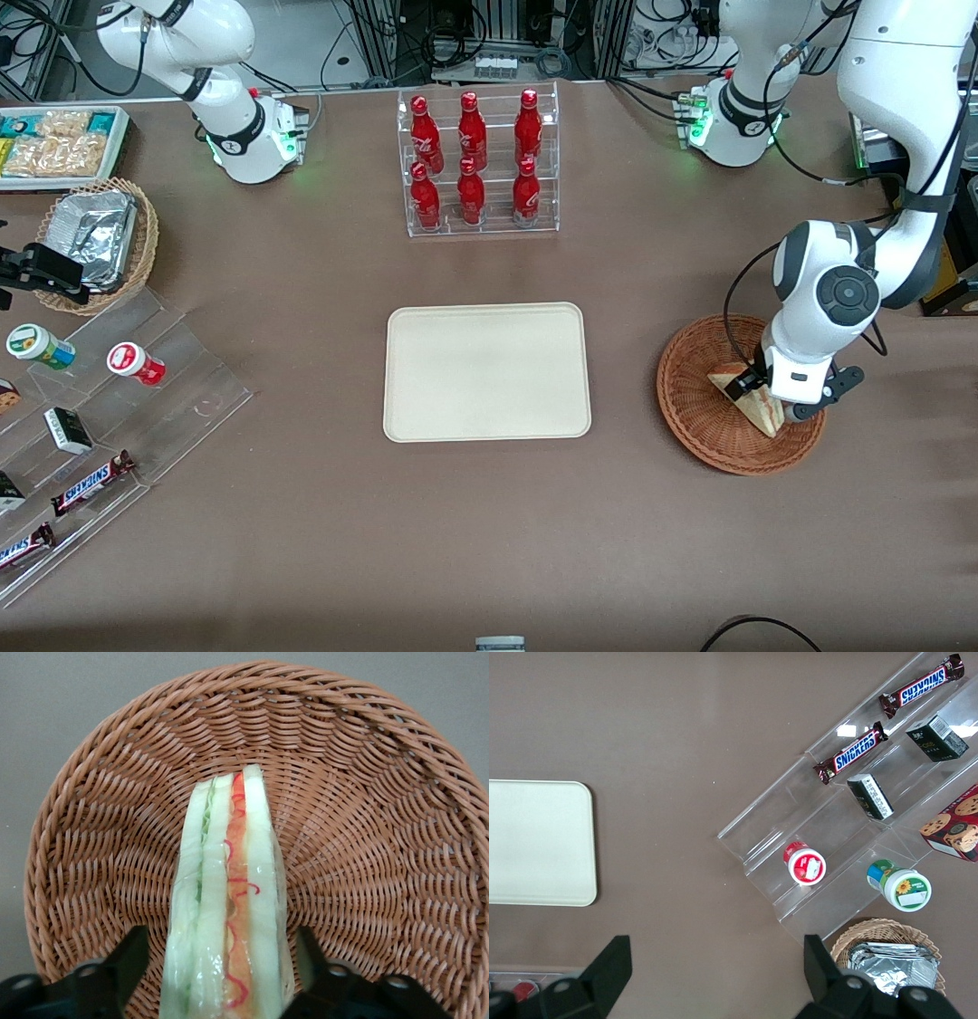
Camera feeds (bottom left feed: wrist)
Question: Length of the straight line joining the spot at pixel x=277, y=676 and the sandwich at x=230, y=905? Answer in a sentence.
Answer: That's roughly 12.3 cm.

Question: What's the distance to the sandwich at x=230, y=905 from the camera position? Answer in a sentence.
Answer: It's 13.5 cm away.

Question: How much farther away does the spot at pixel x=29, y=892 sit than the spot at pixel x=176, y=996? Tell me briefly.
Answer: Something like 7.3 cm.

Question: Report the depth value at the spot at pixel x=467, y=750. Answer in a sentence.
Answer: I'd say 21.3 cm.

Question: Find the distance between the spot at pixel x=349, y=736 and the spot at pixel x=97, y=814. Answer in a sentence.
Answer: The distance is about 17.0 cm.

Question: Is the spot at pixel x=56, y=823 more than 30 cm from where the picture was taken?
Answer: nope

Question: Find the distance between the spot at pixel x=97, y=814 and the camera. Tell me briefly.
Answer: About 19.8 cm.

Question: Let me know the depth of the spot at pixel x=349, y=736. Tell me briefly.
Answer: Somewhere near 17.9 cm.

